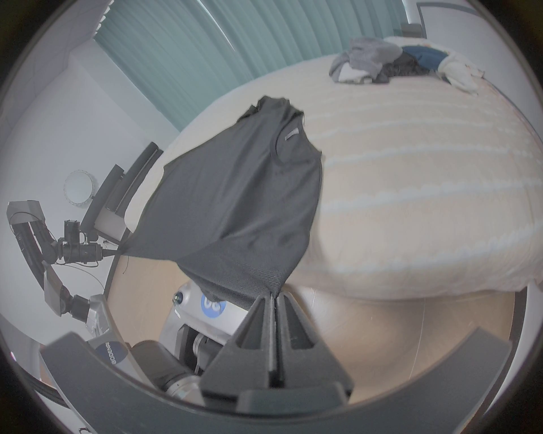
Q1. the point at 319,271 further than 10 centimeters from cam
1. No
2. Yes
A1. 2

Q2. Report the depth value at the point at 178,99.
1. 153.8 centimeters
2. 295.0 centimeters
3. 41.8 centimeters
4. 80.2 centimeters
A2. 1

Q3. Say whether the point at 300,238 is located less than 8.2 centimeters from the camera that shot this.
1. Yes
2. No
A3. 2

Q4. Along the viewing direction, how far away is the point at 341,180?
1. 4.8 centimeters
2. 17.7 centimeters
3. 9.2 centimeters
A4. 2

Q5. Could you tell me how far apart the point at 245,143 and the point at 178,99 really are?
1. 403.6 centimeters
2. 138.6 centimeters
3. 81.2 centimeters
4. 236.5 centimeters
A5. 4

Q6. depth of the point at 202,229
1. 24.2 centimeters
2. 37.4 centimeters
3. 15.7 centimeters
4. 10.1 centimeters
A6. 1

